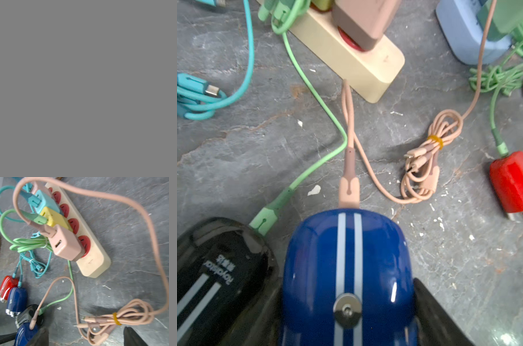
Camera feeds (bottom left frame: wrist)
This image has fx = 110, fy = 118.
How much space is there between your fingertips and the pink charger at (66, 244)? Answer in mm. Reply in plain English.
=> The gap between the jaw tips and the pink charger at (66, 244) is about 98mm.
